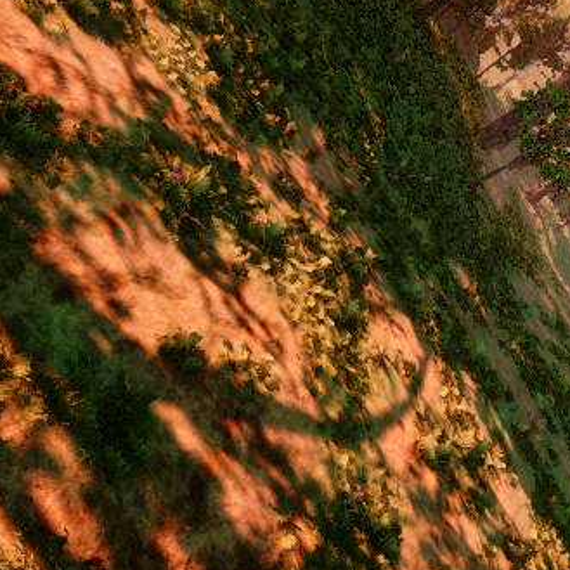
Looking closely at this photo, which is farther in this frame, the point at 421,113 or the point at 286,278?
the point at 421,113

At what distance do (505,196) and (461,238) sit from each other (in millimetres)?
11335

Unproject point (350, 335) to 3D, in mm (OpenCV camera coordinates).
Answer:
(1061, 821, 8750)

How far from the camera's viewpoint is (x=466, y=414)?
10.8 meters

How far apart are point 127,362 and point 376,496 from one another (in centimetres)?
377

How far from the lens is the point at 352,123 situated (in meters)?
15.0

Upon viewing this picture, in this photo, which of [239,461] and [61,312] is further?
[239,461]

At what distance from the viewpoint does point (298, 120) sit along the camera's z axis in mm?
12557

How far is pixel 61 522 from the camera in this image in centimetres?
397

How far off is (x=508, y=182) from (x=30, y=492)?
34.1 meters

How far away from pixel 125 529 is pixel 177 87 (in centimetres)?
683

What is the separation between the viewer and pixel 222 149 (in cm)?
894

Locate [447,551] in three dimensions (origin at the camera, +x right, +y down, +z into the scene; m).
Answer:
(2.33, 3.81, 7.63)

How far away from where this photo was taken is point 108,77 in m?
7.62

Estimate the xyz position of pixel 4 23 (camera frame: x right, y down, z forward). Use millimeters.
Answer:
(-3166, -2941, 6558)

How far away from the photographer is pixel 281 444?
20.4 ft

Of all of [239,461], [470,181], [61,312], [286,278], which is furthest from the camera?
[470,181]

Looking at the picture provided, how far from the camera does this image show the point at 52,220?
18.1ft

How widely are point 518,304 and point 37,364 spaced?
1994 cm

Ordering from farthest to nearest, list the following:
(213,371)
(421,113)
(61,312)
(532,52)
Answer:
(532,52)
(421,113)
(213,371)
(61,312)

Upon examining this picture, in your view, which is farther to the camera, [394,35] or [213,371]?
[394,35]

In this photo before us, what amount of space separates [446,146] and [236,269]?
1714 centimetres

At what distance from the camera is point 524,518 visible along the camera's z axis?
1045cm
